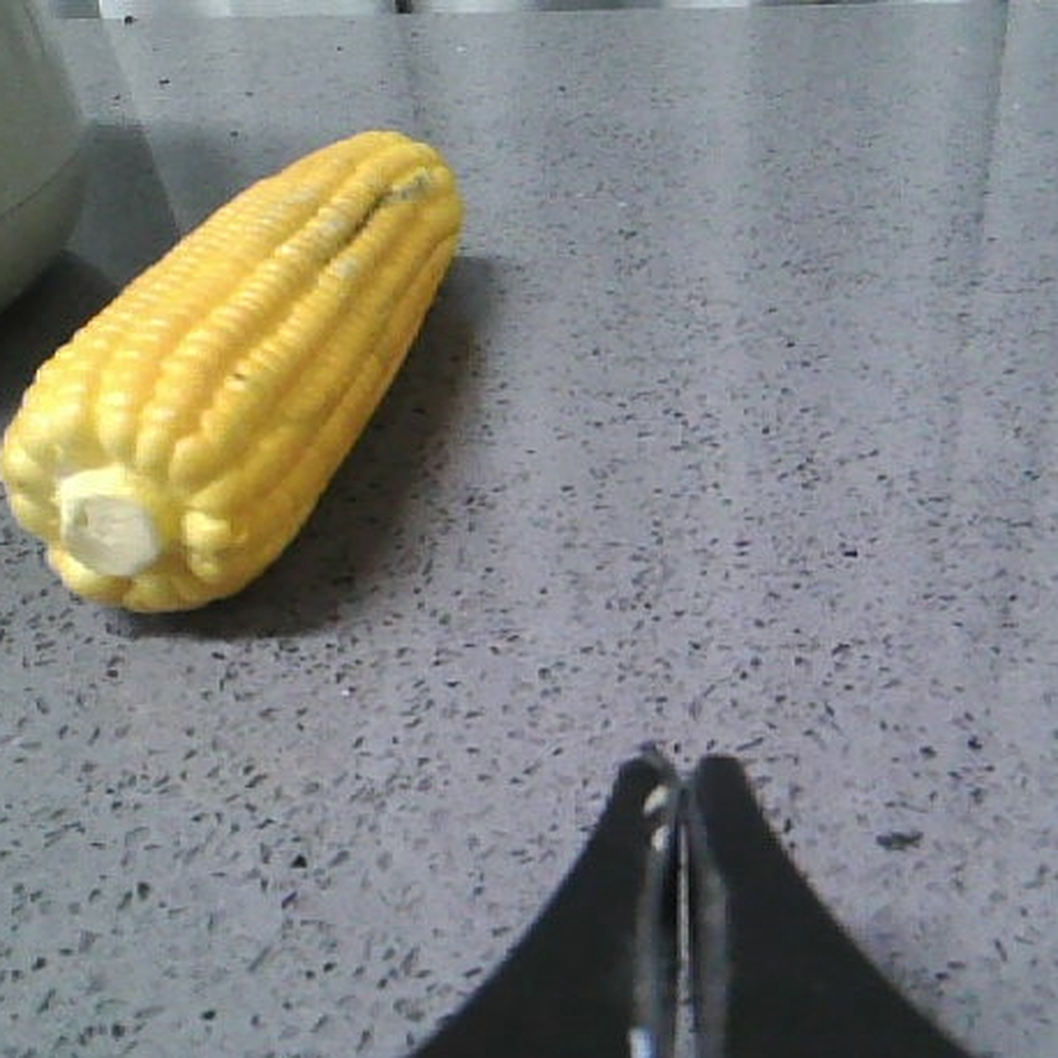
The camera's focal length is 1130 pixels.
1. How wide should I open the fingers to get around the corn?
48 millimeters
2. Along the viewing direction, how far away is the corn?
174 millimeters
